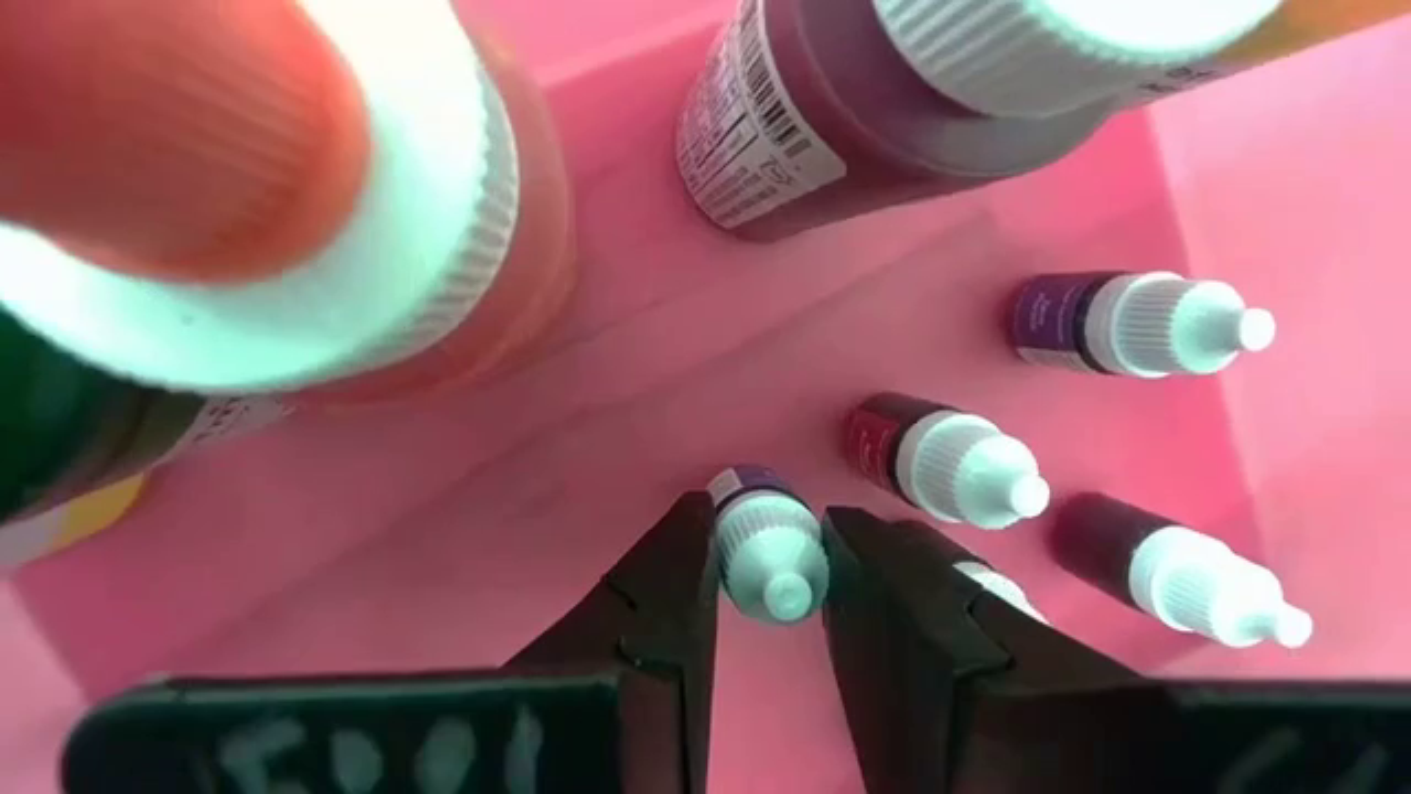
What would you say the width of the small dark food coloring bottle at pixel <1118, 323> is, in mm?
17 millimetres

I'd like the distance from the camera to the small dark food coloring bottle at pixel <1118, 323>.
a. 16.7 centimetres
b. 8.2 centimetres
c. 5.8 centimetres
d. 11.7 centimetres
d. 11.7 centimetres

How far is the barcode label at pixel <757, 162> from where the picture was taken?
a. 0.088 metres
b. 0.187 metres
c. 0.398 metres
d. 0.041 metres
a. 0.088 metres

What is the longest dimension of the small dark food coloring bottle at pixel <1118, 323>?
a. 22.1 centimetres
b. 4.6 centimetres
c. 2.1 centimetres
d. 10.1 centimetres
b. 4.6 centimetres

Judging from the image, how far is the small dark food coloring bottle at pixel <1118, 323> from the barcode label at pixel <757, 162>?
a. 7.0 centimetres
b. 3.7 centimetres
a. 7.0 centimetres

